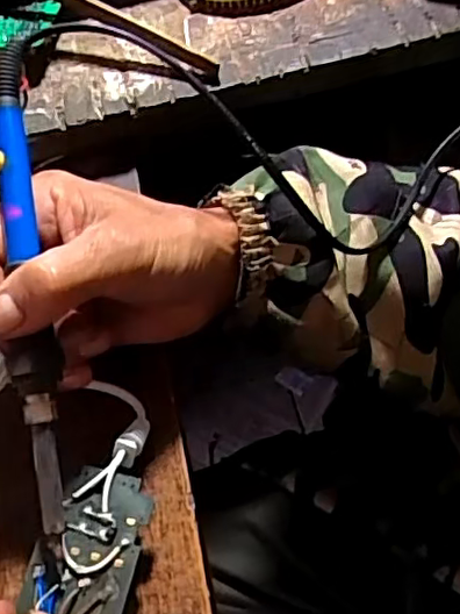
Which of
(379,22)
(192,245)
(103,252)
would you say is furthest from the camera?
(379,22)

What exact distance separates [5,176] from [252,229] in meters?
0.11

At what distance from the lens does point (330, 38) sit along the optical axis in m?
0.40

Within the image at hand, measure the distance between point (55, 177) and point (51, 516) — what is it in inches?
5.56

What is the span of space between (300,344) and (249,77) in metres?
0.16

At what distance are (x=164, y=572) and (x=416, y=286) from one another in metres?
0.18

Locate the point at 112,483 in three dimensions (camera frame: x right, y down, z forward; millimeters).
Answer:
(-49, 73, 285)

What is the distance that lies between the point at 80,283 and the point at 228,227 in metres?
0.08

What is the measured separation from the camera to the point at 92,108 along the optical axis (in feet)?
1.26

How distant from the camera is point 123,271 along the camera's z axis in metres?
0.27

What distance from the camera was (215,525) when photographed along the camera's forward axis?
0.61 metres

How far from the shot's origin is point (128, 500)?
0.926 ft

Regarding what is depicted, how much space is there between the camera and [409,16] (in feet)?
1.32

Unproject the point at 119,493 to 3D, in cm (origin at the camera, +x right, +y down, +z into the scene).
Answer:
(-4.6, 7.7, 28.4)

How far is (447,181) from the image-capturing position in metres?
0.39

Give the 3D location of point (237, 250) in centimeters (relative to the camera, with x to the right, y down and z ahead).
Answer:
(0.3, -2.6, 31.6)

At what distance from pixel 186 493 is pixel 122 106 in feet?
0.71

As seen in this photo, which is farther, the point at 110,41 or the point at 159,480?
the point at 110,41

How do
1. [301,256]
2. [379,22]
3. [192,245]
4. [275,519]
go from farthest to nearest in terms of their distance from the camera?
1. [275,519]
2. [379,22]
3. [301,256]
4. [192,245]

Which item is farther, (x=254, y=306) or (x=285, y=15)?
(x=285, y=15)

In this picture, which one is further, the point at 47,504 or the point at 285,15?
the point at 285,15

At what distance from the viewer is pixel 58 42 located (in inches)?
16.44

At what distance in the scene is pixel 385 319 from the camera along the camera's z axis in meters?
0.36
